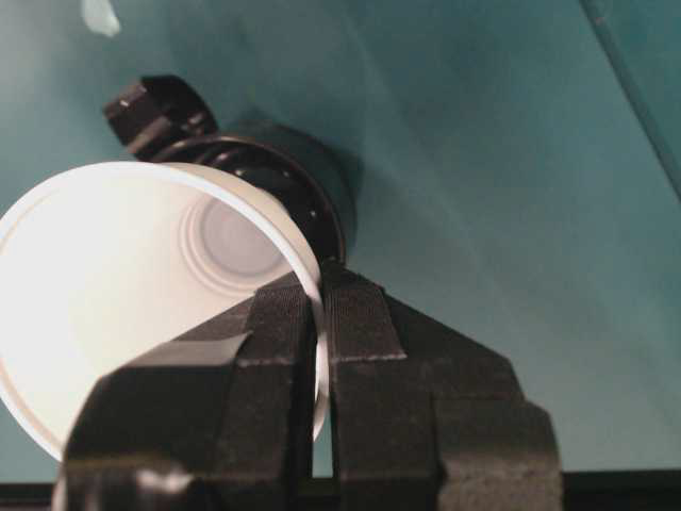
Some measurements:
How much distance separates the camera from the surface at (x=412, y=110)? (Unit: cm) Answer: approx. 26 cm
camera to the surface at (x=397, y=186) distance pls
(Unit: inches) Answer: approx. 11 in
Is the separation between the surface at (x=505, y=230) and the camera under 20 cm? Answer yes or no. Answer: no
